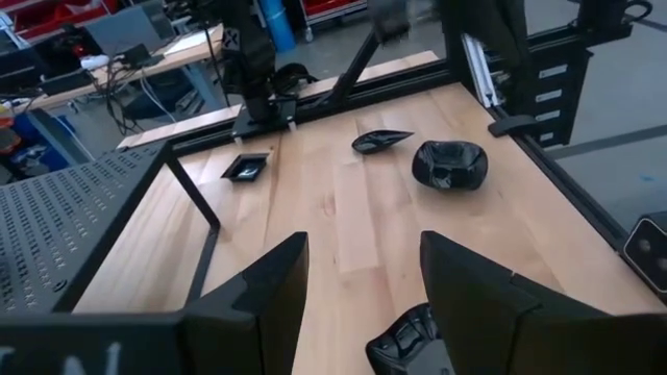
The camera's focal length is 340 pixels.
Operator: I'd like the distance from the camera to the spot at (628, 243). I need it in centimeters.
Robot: Somewhere near 26.5 centimeters.
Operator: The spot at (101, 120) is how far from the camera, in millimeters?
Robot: It's 3085 millimeters away.
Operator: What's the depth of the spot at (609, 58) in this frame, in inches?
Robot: Somewhere near 79.5 inches.
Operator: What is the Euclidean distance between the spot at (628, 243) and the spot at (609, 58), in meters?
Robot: Around 2.409 meters.
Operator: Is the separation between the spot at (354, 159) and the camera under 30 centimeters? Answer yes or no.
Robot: No
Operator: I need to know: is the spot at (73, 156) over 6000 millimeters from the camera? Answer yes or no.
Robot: No
